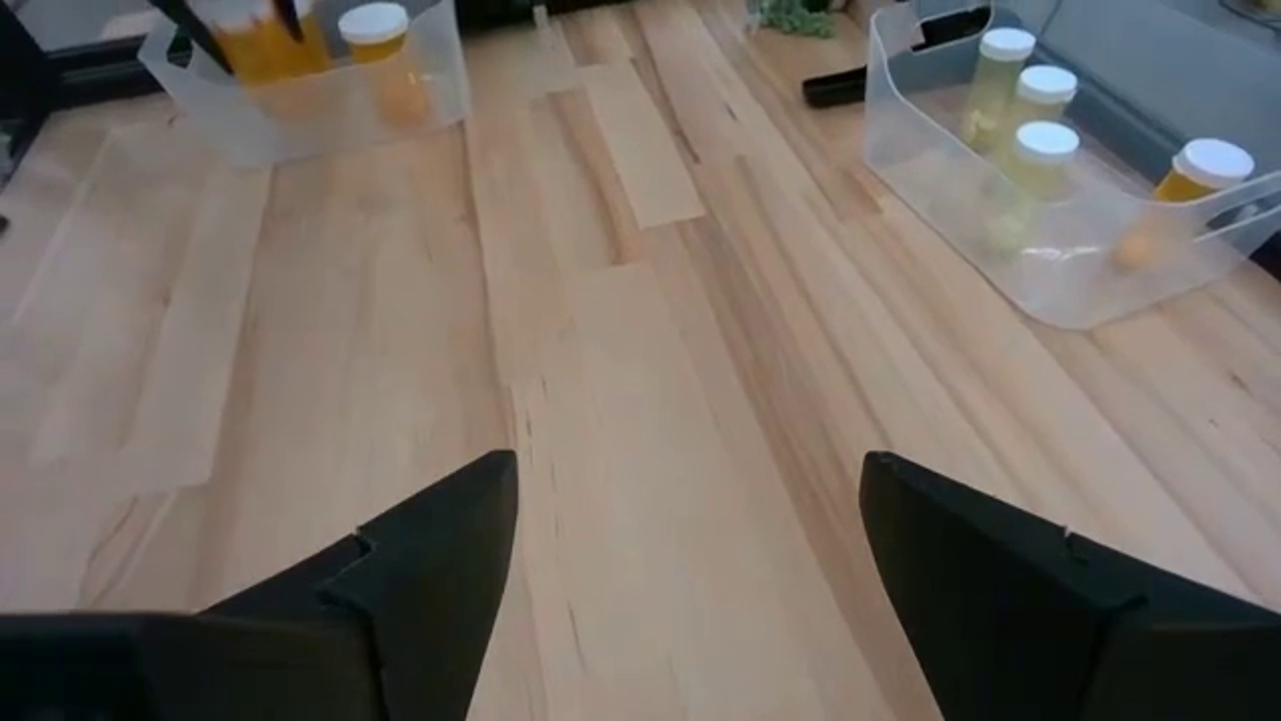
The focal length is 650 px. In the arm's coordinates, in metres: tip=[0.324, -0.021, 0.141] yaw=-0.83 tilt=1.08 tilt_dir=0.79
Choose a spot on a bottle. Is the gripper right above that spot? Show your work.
Bottle: pixel (1007, 43)
Spot straight below the gripper: (707, 705)
Error right in the picture ≈ 0.186 m
Error up in the picture ≈ 0.311 m
Picture right, in the arm's axes = (cos(yaw), sin(yaw)) = (cos(-0.83), sin(-0.83)) = (0.675, -0.738)
Picture up, in the arm's axes = (-sin(yaw), cos(yaw)) = (0.738, 0.675)
Move = error right · picture right + error up · picture up = 0.186 · (0.675, -0.738) + 0.311 · (0.738, 0.675) = (0.355, 0.073) m
New position = tip + move = (0.324, -0.021) + (0.355, 0.073) = (0.679, 0.052) m
Length of the move = √(0.355² + 0.073²) = 0.362 m
Lined up (within 0.02 m)? 0.362 ≥ 0.02, so no
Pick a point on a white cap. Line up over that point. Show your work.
White cap: pixel (1211, 161)
Spot straight below the gripper: (707, 705)
Error right in the picture ≈ 0.233 m
Error up in the picture ≈ 0.195 m
Picture right, in the arm's axes = (cos(yaw), sin(yaw)) = (cos(-0.83), sin(-0.83)) = (0.675, -0.738)
Picture up, in the arm's axes = (-sin(yaw), cos(yaw)) = (0.738, 0.675)
Move = error right · picture right + error up · picture up = 0.233 · (0.675, -0.738) + 0.195 · (0.738, 0.675) = (0.301, -0.040) m
New position = tip + move = (0.324, -0.021) + (0.301, -0.040) = (0.625, -0.061) m
Length of the move = √(0.301² + (-0.040)²) = 0.304 m
Lined up before moving (within 0.02 m)? 0.304 ≥ 0.02, so no
